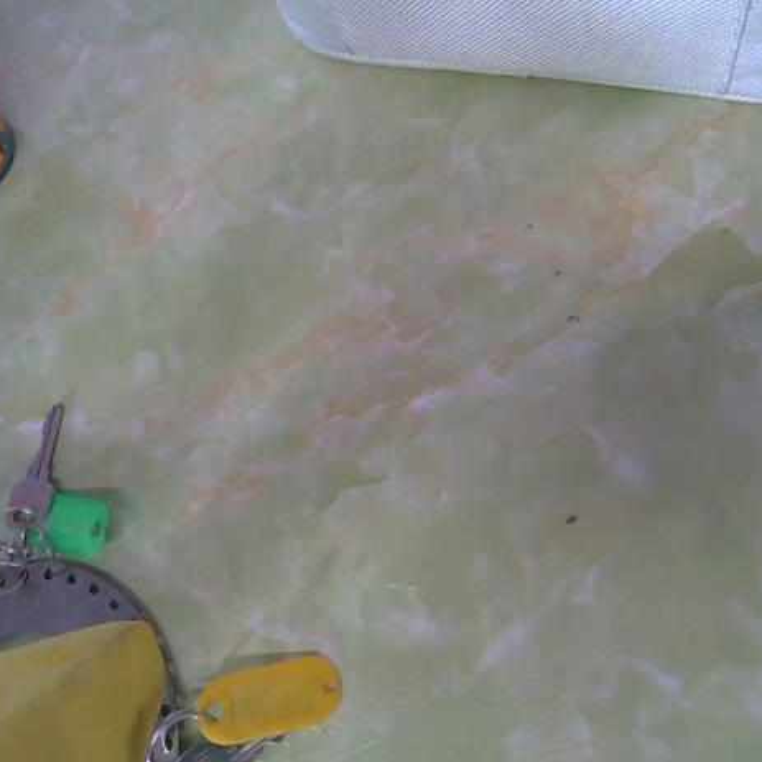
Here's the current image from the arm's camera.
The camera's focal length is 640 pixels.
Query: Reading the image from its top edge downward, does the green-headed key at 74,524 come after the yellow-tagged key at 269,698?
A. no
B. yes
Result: A. no
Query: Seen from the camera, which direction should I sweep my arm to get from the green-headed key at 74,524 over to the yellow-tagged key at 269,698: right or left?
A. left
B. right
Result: B. right
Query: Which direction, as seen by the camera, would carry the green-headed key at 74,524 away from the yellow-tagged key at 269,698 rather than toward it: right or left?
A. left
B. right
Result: A. left
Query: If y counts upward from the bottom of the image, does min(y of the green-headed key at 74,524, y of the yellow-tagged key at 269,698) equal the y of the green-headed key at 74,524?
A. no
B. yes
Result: A. no
